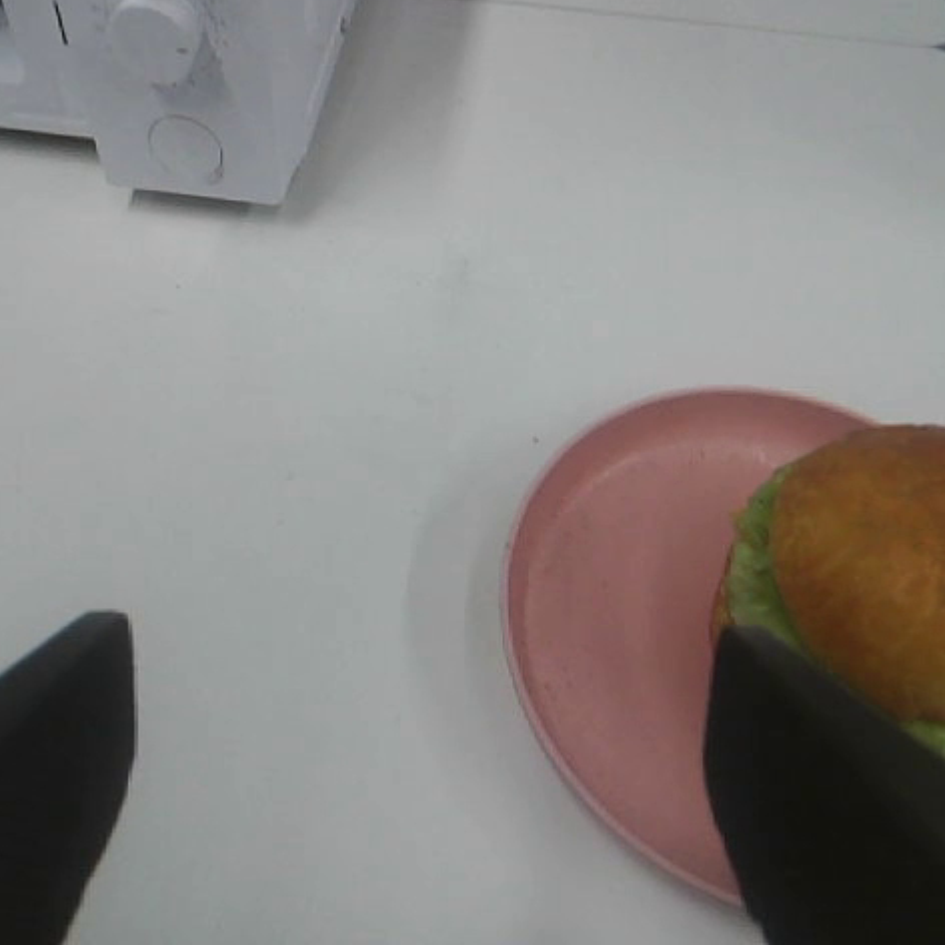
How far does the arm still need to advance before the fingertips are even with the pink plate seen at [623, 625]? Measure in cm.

21.8 cm

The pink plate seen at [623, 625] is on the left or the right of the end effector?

Right

